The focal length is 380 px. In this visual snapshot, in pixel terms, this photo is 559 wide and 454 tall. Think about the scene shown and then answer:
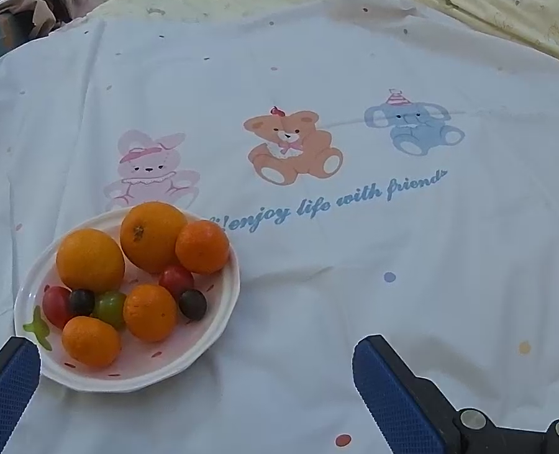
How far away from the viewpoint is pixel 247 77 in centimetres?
55.3

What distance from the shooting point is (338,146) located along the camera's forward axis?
430 mm

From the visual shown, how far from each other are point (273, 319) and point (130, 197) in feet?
0.720

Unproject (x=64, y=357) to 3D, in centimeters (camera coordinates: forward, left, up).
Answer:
(25.5, 16.5, -10.5)

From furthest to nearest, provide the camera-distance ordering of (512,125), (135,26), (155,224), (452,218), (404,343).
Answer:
(135,26), (512,125), (452,218), (155,224), (404,343)

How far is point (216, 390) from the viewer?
0.808 feet

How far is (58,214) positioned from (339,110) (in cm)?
36.5

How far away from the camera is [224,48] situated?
0.650m

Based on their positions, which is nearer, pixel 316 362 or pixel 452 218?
pixel 316 362

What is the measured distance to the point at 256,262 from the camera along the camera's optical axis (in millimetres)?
326

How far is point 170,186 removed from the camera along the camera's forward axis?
0.404 m

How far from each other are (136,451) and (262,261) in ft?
0.598

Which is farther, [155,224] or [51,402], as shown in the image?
[155,224]

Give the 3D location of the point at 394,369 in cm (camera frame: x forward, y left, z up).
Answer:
(9.4, -3.2, -3.7)

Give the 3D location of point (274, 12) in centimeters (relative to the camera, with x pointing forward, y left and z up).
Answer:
(78.2, -1.1, 48.7)

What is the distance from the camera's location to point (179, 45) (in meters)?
0.670

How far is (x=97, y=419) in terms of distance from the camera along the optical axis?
0.744ft

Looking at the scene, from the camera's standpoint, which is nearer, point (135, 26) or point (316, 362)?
point (316, 362)

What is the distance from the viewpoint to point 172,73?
0.581 metres

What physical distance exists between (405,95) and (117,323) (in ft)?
1.512

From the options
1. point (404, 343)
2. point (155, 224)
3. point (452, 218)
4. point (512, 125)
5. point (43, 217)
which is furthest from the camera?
point (512, 125)

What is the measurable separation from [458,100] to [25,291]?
1.892ft

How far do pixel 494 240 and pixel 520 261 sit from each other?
0.108ft
